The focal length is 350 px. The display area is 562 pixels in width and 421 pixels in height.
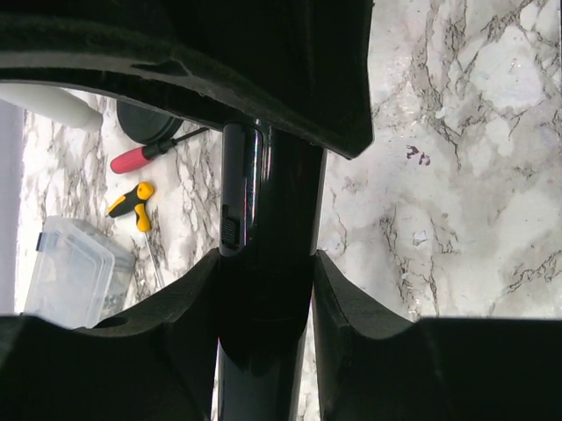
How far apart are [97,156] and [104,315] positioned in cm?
21.0

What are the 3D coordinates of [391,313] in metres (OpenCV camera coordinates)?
(0.025, 0.023, 0.081)

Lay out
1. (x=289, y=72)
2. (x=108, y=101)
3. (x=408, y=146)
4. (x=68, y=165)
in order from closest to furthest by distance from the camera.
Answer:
(x=289, y=72) < (x=408, y=146) < (x=108, y=101) < (x=68, y=165)

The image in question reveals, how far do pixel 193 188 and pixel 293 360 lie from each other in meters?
0.275

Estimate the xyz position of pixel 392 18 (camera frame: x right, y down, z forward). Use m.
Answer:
(0.088, -0.159, 0.276)

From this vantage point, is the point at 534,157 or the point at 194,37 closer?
the point at 194,37

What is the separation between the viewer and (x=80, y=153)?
0.482 metres

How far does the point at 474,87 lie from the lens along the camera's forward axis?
24.6 centimetres

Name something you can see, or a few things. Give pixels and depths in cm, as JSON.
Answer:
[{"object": "yellow screwdriver", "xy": [132, 201], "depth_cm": 40.2}, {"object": "red screwdriver", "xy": [137, 159], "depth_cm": 39.5}]

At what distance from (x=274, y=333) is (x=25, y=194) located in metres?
0.606

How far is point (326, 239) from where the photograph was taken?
29.7cm

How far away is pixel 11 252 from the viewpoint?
0.565 m

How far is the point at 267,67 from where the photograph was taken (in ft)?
0.253

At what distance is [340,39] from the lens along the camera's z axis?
0.094 m

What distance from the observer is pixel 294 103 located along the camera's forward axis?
0.086m

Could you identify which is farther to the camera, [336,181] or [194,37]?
[336,181]

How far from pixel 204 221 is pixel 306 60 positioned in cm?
29.6

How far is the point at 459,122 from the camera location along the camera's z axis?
25.0 cm
